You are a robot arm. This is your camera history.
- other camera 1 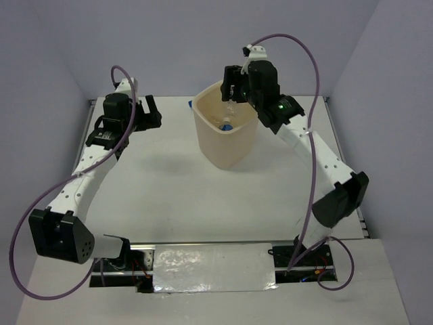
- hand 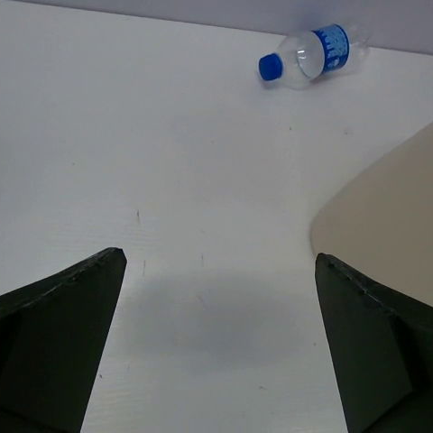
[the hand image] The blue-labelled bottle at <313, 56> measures 57 millimetres across.
